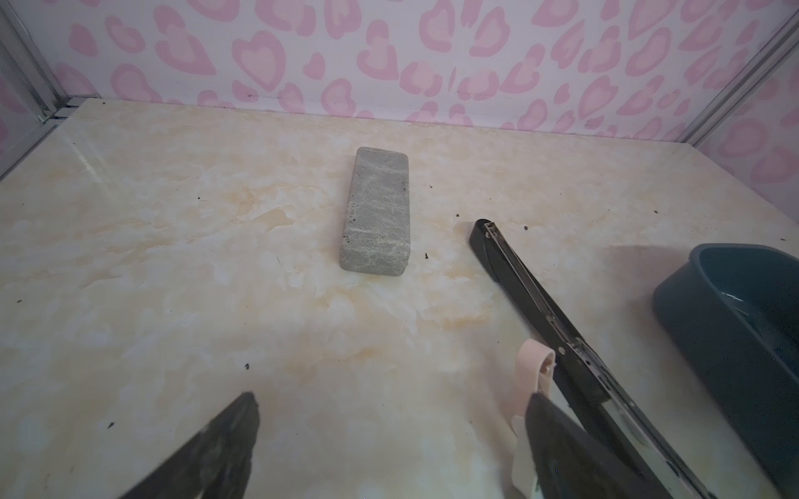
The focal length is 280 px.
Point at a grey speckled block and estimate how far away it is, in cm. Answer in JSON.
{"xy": [375, 211], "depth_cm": 28.5}
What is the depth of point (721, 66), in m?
0.537
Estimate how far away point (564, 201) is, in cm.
40.9
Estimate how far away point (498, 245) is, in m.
0.290
